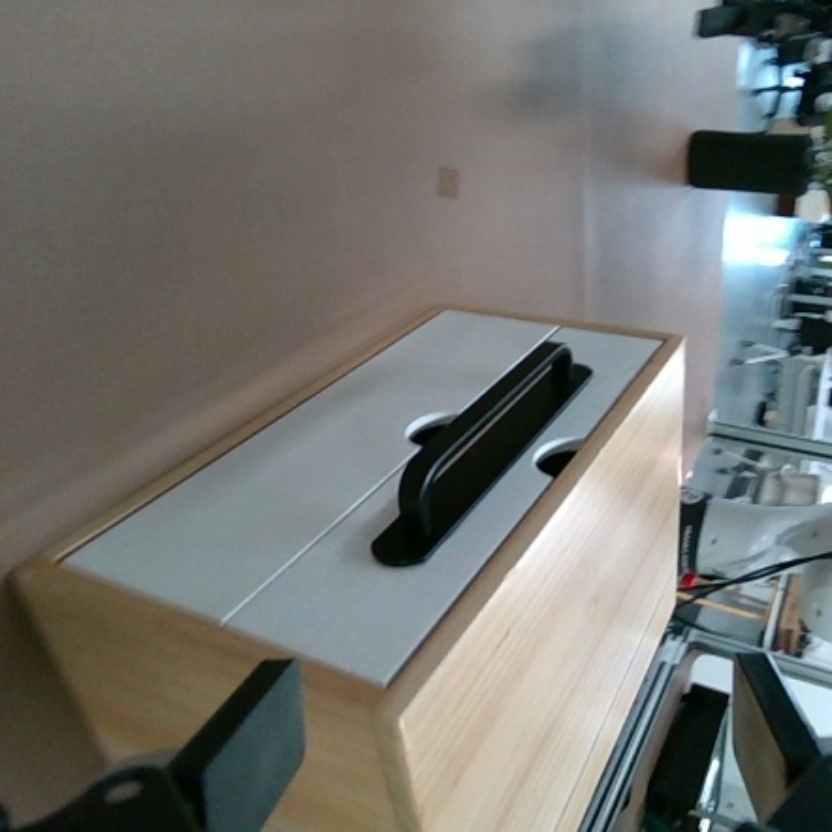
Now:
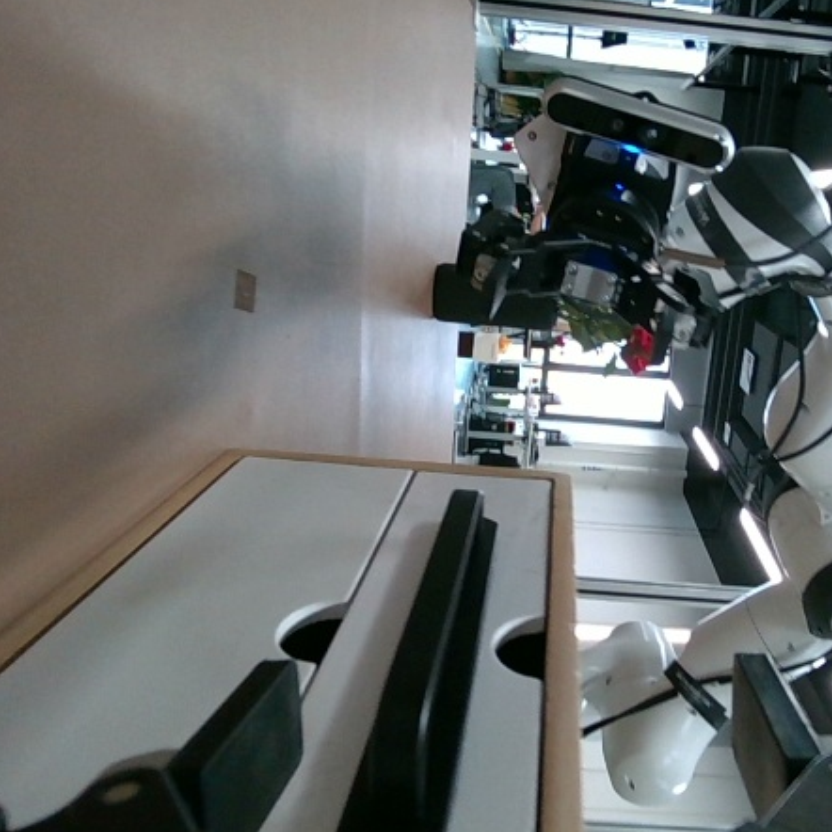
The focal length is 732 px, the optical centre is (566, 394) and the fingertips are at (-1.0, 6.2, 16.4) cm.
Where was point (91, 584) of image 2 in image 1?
[323, 385]
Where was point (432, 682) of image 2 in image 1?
[447, 457]
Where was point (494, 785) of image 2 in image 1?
[483, 528]
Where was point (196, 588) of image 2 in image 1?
[379, 394]
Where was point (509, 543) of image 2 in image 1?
[594, 386]
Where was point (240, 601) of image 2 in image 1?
[398, 405]
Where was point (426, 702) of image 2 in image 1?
[437, 466]
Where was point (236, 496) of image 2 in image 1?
[428, 337]
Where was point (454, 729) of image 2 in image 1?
[474, 494]
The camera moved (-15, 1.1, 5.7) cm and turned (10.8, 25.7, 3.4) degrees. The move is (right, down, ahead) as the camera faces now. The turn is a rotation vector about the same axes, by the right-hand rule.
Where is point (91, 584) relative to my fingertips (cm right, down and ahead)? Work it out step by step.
Same point in image 1: (323, 385)
Lens distortion: small
With the camera's turn undone = (323, 385) rotated by (-10.8, -25.7, -3.4) degrees = (-150, 579)
Shift in x = -150 - 91 = -241 px
Pixels from centre = -150 - 566 = -716 px
Depth = (focal length * move right - pixels from centre * move ahead) / shift = (732 * (-15) - (-716) * 5.7) / (-241) = (-10980 - (-4081.2)) / (-241) = -6898.8 / (-241) = 28.6 cm
Right of the camera: about -18.8 cm
Down from the camera: about 7.6 cm
Offset = (right, down, depth) - fingertips = (-18.8, 7.6, 28.6) - (-1.0, 6.2, 16.4) = (-17.8, 1.4, 12.2) cm
Between the fingers? no
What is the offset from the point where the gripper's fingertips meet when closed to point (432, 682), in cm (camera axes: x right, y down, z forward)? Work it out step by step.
Same point in image 1: (447, 457)
Lens distortion: small
With the camera's turn undone = (447, 457) rotated by (-10.8, -25.7, -3.4) degrees = (50, 652)
Shift in x = 50 - 432 = -382 px
Pixels from centre = 50 - 566 = -516 px
Depth = (focal length * move right - pixels from centre * move ahead) / shift = (732 * (-15) - (-516) * 5.7) / (-382) = (-10980 - (-2941.2)) / (-382) = -8038.8 / (-382) = 21.0 cm
Right of the camera = (x - centre x) * depth / focal length = (432 - 566) * 21.0 / 732 = -3.8 cm
Down from the camera = (y - centre y) * depth / focal length = (682 - 394) * 21.0 / 732 = 8.3 cm
Offset = (right, down, depth) - fingertips = (-3.8, 8.3, 21.0) - (-1.0, 6.2, 16.4) = (-2.8, 2.1, 4.6) cm
Between the fingers? no
